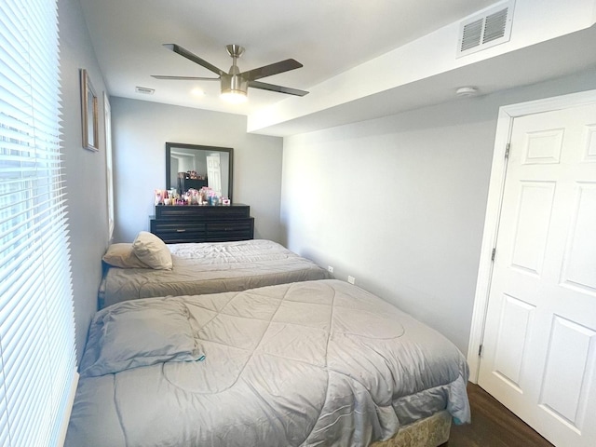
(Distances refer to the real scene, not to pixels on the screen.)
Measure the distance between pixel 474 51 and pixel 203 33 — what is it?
1.72m

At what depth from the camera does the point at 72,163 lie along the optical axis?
1510 mm

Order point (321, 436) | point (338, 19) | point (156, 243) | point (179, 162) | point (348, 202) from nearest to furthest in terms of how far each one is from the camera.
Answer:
1. point (321, 436)
2. point (338, 19)
3. point (156, 243)
4. point (348, 202)
5. point (179, 162)

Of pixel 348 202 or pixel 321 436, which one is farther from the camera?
pixel 348 202

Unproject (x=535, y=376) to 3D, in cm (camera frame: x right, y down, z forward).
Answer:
(153, 98, 206)

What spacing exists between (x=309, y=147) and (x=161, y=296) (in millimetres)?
2968

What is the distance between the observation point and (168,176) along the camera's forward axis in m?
4.66

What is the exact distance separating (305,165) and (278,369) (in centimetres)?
362

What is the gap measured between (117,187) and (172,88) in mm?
1689

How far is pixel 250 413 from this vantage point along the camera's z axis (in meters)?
1.31

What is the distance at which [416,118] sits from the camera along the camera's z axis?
9.68 ft

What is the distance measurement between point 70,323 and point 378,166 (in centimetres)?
293

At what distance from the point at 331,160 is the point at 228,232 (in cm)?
187

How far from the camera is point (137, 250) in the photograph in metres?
2.90

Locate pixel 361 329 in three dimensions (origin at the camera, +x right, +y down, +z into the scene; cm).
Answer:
(39, 64, 195)

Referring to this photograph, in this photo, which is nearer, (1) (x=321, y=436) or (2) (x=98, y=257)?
(1) (x=321, y=436)

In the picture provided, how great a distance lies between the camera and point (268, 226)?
5535 mm

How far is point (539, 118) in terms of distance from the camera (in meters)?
2.04

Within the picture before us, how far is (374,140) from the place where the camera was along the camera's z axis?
11.3 feet

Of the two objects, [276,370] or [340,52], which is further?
[340,52]

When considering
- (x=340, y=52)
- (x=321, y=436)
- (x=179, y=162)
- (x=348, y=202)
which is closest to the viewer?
(x=321, y=436)

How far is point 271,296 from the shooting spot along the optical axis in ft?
7.89

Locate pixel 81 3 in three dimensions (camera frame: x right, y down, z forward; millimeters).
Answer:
(-1264, -1286, 1872)
